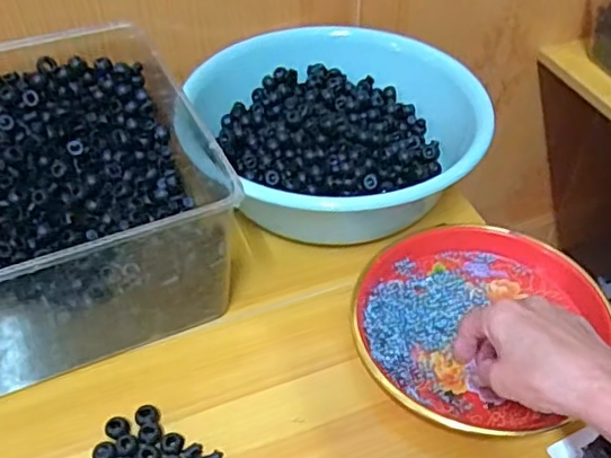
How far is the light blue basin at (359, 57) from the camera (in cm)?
66.2
